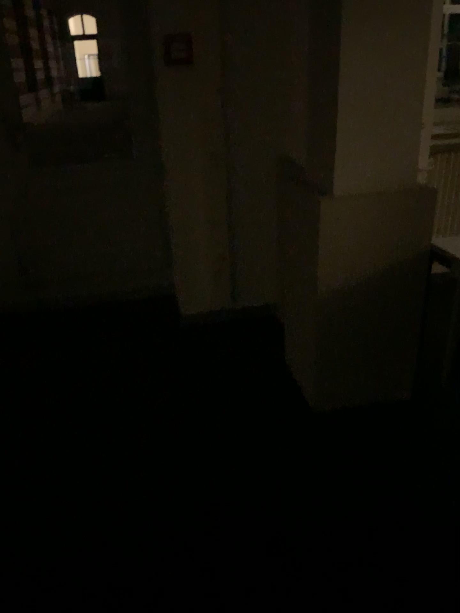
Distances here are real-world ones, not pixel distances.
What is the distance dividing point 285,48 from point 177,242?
117cm

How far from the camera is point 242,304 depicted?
319cm

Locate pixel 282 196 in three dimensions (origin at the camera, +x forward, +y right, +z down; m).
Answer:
(2.88, 0.30, -0.58)

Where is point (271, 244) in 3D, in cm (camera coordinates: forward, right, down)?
(303, 25, -33)

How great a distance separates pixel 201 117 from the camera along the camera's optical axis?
2.62 meters

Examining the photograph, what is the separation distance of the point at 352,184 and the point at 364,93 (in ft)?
1.05

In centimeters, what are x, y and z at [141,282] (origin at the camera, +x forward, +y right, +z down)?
(350, -60, -12)

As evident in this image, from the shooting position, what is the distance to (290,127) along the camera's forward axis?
2736 millimetres

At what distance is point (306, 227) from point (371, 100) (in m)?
0.55

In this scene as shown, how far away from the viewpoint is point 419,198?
79.1 inches

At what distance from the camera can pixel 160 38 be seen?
249 centimetres

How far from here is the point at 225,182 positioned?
9.31ft

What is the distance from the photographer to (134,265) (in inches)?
135

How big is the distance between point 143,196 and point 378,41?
1832 millimetres

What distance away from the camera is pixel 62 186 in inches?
125

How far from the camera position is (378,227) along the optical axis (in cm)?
201
